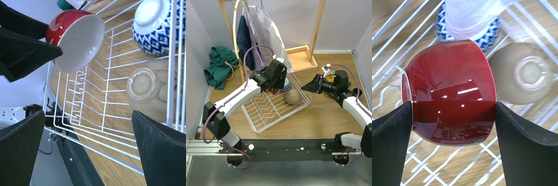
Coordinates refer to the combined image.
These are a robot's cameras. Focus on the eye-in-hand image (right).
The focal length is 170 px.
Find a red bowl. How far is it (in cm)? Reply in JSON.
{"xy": [449, 93], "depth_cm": 13.1}
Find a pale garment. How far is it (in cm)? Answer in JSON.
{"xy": [478, 5], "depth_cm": 10.1}
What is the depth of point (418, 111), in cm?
13.8
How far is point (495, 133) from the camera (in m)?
0.344
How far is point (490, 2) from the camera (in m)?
0.110
